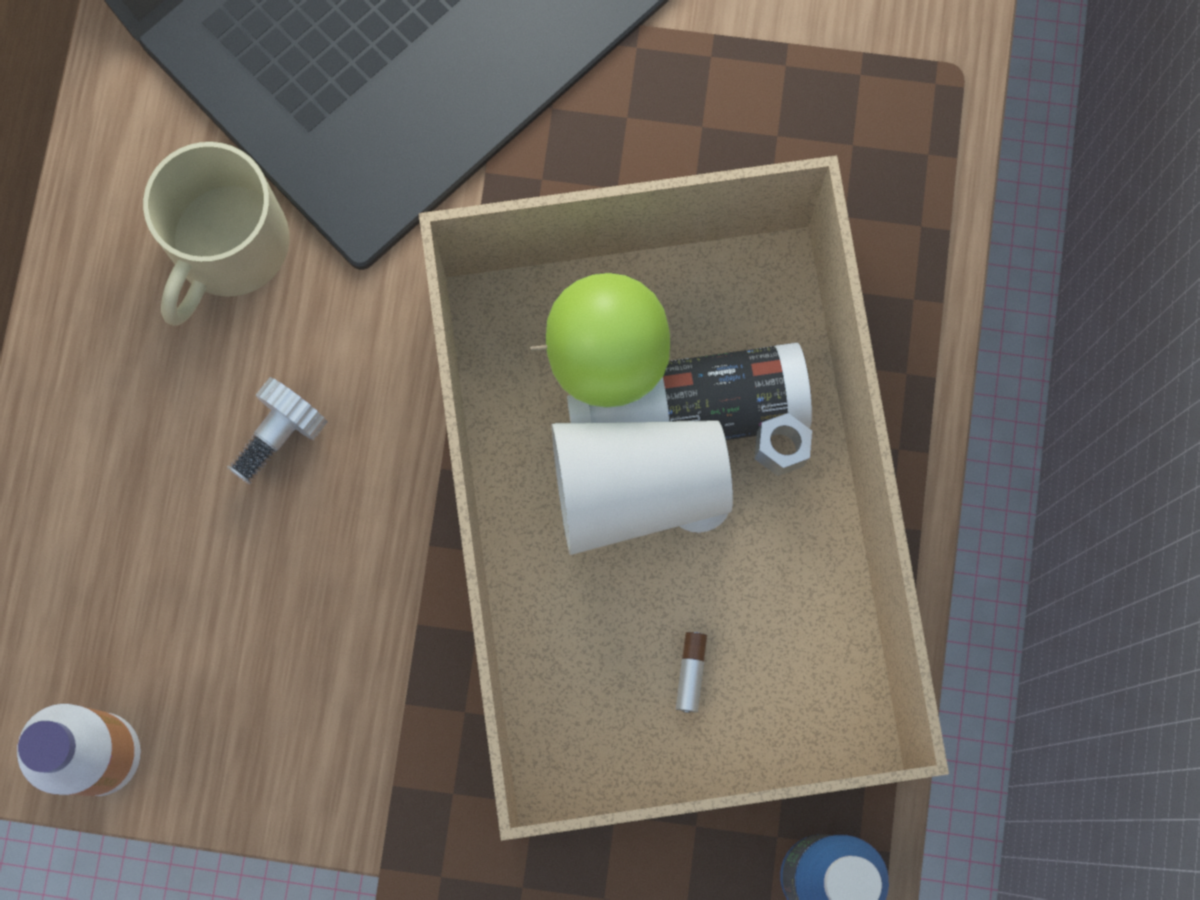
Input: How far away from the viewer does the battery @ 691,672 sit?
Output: About 116.2 centimeters.
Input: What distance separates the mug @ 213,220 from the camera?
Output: About 124.1 centimeters.
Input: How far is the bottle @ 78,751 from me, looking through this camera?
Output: About 107.4 centimeters.
